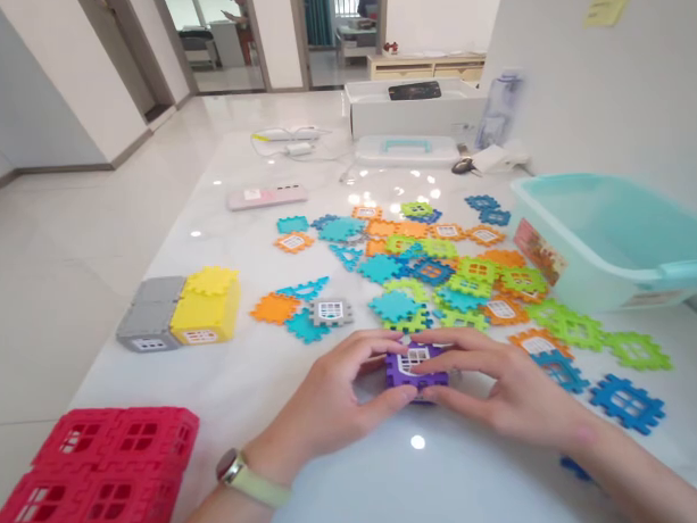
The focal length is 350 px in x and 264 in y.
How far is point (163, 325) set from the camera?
40.1 centimetres

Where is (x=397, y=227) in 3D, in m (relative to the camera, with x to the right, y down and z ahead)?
(0.082, -0.077, 0.587)

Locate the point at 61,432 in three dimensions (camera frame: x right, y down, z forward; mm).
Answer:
(-237, 184, 320)

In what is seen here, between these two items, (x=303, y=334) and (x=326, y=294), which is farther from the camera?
(x=326, y=294)

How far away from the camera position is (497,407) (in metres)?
0.284

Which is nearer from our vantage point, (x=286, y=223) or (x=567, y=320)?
(x=567, y=320)

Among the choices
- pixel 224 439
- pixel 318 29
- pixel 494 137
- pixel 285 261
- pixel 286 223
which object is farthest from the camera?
pixel 318 29

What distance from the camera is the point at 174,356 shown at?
42.4 centimetres

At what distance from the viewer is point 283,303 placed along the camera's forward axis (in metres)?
0.472

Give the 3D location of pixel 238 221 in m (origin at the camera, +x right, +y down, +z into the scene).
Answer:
(-0.195, -0.096, 0.618)

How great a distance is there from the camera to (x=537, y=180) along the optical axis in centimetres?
49.7

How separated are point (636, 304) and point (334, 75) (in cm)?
658.2

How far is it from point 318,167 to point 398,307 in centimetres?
49.7

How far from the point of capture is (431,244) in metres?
0.541

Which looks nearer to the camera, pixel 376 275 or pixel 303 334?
pixel 303 334

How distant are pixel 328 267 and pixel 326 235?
0.284 ft

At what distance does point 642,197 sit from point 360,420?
492 millimetres

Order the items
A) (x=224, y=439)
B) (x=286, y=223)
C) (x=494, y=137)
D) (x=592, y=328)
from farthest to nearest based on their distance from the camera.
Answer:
1. (x=494, y=137)
2. (x=286, y=223)
3. (x=592, y=328)
4. (x=224, y=439)

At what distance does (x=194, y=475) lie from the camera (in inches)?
13.19

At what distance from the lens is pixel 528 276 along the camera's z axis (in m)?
0.478

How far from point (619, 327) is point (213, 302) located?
471mm

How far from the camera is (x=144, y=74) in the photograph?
2821 millimetres

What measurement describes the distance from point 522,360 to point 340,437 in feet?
0.535
